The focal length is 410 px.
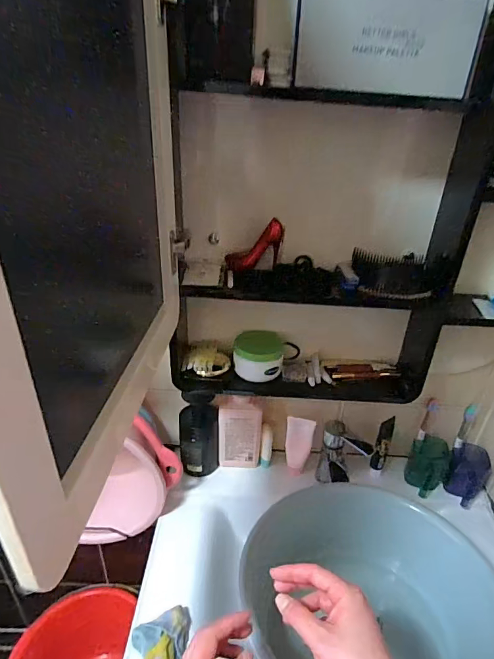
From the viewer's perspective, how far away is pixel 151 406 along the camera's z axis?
909 mm

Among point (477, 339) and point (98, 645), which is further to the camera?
point (98, 645)

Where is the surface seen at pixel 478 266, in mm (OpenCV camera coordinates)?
(435, -117, 763)

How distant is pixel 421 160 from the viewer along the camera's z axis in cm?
65.9

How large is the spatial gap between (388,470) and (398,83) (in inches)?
29.59

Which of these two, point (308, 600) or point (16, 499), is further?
point (308, 600)

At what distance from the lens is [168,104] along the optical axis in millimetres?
518

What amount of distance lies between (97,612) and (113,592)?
0.221 feet

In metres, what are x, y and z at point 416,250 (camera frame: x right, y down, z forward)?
(0.294, -0.135, 0.710)

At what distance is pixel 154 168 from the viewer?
0.525 metres

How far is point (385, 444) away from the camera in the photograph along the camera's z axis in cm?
89.5

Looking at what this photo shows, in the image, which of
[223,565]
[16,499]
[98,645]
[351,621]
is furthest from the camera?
[98,645]

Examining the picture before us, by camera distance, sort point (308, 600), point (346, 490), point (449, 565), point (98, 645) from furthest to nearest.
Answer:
point (98, 645) > point (346, 490) > point (449, 565) > point (308, 600)

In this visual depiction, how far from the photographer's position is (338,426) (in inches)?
32.33

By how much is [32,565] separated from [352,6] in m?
0.686

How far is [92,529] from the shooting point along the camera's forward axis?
79.3 centimetres

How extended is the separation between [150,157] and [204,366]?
365mm

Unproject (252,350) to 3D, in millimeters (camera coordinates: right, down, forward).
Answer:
(11, 41, 747)

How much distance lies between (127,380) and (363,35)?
539 millimetres

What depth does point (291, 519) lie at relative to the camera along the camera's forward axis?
665mm

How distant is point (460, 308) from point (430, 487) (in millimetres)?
438

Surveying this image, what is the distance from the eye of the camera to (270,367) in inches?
29.57

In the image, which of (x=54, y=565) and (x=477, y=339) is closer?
(x=54, y=565)
